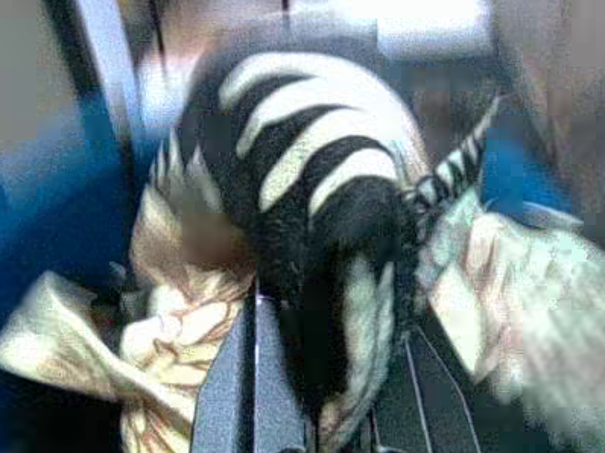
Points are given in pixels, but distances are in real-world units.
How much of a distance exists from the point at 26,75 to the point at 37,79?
0.029m

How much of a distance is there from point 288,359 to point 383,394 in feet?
0.040

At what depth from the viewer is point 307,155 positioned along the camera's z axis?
0.080m

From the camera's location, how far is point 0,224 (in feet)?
0.967

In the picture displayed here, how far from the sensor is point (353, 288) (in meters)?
0.071

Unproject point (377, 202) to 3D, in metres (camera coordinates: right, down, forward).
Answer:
(0.008, -0.003, 0.072)

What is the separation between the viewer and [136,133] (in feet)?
1.041

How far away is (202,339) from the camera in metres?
0.147

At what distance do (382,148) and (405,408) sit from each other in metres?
0.031

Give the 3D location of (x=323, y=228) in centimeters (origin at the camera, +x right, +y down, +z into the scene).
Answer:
(0.2, 0.0, 7.2)

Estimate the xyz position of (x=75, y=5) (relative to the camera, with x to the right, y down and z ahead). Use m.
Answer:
(-0.378, -0.368, 0.978)

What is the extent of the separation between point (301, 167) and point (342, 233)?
13 mm

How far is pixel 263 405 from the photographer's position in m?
0.074

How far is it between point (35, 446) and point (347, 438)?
28.2cm

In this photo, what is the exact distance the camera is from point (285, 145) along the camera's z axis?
84mm

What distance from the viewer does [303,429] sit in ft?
0.238

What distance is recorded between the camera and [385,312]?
0.243 feet
